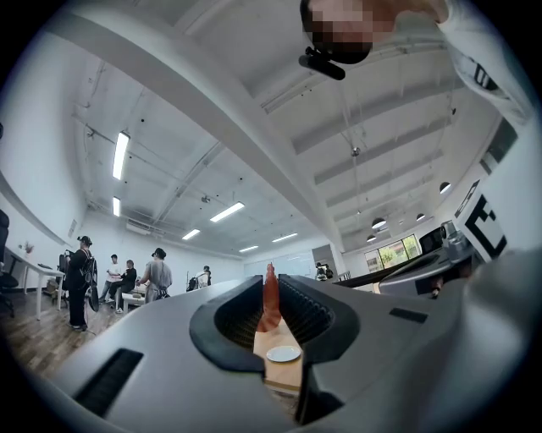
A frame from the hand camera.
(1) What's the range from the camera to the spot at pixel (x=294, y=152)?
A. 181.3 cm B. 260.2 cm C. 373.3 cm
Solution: B
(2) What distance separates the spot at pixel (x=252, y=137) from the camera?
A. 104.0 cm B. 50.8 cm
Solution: A
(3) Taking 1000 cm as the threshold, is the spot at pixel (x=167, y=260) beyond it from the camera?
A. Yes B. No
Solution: B
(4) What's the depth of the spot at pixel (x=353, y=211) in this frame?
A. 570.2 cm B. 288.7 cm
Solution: A
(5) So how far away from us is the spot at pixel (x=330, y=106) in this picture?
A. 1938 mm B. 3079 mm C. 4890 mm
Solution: A
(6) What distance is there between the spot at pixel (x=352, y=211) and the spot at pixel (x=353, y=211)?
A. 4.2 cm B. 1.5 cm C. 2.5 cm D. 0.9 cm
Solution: A
